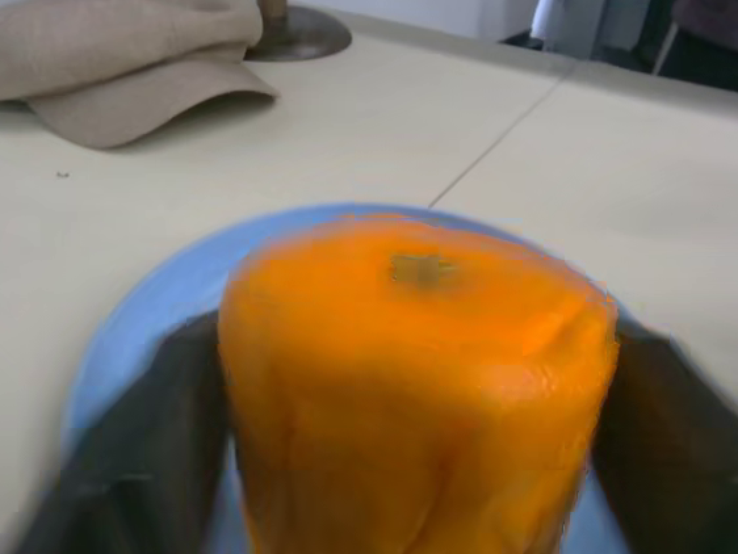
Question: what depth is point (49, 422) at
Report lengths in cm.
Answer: 17.1 centimeters.

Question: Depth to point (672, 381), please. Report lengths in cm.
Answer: The depth is 6.9 centimeters.

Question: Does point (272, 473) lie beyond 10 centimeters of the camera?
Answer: No

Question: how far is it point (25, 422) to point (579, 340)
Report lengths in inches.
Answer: I get 7.1 inches.

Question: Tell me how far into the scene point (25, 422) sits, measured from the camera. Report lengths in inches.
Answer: Approximately 6.7 inches.

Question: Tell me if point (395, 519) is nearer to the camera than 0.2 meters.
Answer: Yes

